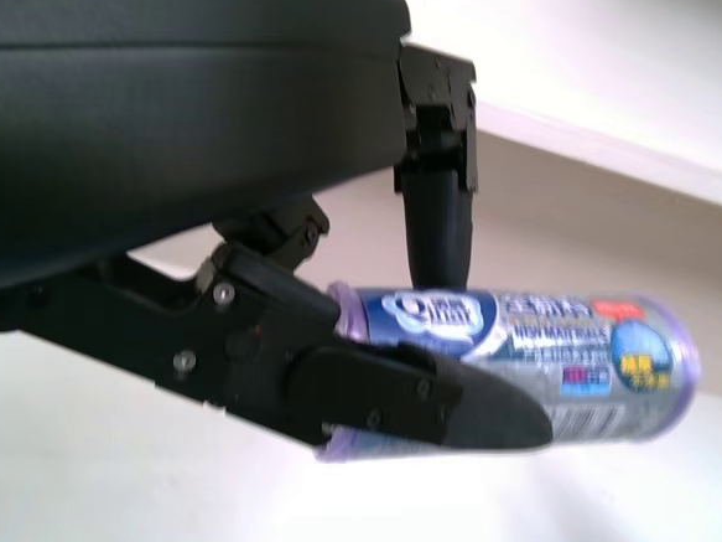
The spot at <640, 135> lies at roughly 491 millimeters from the camera.
The spot at <602, 58> lies at roughly 466 millimeters from the camera.
The spot at <540, 129> lies at roughly 442 millimeters from the camera.
The spot at <705, 6> lies at roughly 457 millimeters from the camera.
The spot at <548, 484> lies at roughly 371 millimeters from the camera.
The spot at <554, 31> lies at roughly 455 millimeters from the camera.
The spot at <495, 25> has a depth from the camera of 449 millimeters.
The straight-line distance between the spot at <705, 6> and the spot at <495, 25> is 205 millimeters.
